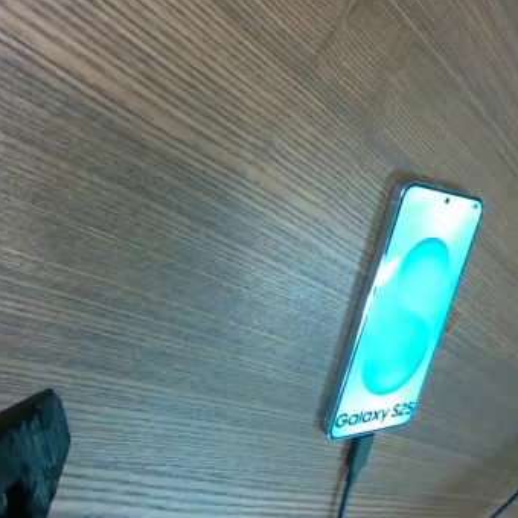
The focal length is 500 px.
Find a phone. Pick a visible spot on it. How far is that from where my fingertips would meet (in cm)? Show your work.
Where the fingertips would meet: pixel (308, 419), depth ~ 9.5 cm
Phone: pixel (431, 220), depth ~ 25.7 cm
Forward = object depth - fingertip depth = 25.7 - 9.5 = 16.2 cm
Right of the fingertips ~ 6.3 cm
Down from the fingertips ~ -4.7 cm
Distance = sqrt(forward**2 + right**2 + down**2) = sqrt(16.2**2 + 6.3**2 + (-4.7)**2) = 18.0 cm
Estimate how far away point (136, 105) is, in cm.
15.9
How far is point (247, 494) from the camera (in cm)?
25.2
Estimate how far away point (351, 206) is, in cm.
23.1
